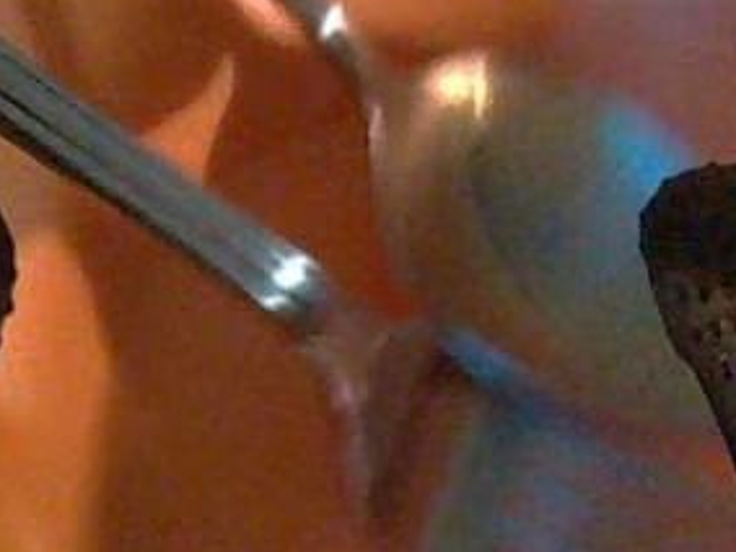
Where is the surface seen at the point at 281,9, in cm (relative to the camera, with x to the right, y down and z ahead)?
(-1.1, -3.5, 13.4)

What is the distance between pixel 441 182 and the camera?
0.133 metres

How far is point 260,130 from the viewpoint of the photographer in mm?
138

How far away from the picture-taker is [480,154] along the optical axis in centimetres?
13.4

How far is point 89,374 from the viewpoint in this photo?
4.64 inches

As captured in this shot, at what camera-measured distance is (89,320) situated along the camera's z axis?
4.69 inches

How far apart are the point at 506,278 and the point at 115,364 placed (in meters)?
0.046

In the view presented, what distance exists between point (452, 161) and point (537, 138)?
0.041ft

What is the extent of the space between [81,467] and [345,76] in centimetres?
6.1

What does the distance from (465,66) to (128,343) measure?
6.1 centimetres

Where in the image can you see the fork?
(452, 498)

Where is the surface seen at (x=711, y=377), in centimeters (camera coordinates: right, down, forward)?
(3.1, 0.9, 10.0)

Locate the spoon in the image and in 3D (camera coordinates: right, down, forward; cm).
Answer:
(501,226), at (1.6, -0.6, 12.9)

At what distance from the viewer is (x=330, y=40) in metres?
0.138

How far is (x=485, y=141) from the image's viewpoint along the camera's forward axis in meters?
0.136

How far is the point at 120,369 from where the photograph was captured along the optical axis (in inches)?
4.69
